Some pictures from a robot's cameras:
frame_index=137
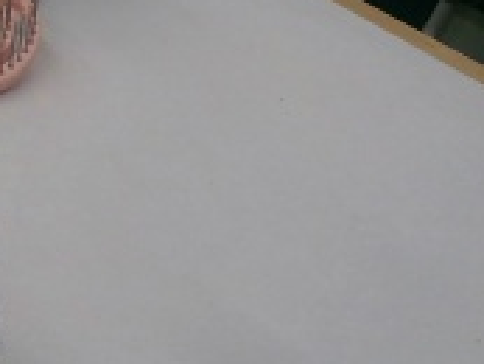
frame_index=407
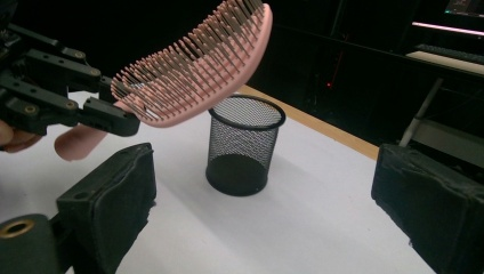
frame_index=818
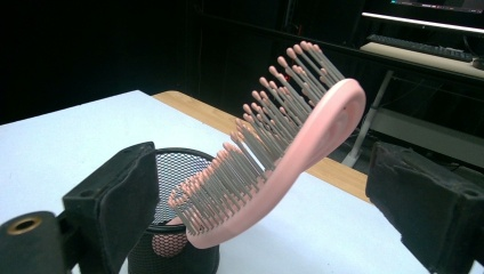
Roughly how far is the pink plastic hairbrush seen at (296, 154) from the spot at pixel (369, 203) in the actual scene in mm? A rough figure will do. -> 321 mm
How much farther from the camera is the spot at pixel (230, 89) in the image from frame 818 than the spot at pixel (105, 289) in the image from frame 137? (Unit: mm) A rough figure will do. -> 1555 mm
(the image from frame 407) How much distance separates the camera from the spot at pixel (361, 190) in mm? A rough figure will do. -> 345 mm
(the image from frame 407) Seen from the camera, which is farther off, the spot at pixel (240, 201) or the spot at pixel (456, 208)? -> The spot at pixel (240, 201)
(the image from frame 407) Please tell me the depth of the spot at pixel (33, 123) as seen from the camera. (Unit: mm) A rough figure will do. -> 162 mm
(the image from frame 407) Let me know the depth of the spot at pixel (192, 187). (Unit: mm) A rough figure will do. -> 304 mm
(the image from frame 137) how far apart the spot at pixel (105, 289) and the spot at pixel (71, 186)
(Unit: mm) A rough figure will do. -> 45 mm
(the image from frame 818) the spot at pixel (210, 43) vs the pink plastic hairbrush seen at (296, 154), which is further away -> The spot at pixel (210, 43)
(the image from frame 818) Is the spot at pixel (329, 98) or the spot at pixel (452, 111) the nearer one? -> The spot at pixel (329, 98)
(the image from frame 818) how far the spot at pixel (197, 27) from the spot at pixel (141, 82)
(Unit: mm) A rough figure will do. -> 426 mm
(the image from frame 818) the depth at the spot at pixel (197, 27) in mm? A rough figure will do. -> 1356 mm
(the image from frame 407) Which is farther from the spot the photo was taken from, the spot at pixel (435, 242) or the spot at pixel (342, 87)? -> The spot at pixel (342, 87)
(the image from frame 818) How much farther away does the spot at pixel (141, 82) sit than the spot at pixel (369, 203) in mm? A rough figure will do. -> 967 mm
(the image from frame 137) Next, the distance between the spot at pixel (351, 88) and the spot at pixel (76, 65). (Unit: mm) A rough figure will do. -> 150 mm
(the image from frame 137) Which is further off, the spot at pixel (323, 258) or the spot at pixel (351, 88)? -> The spot at pixel (351, 88)
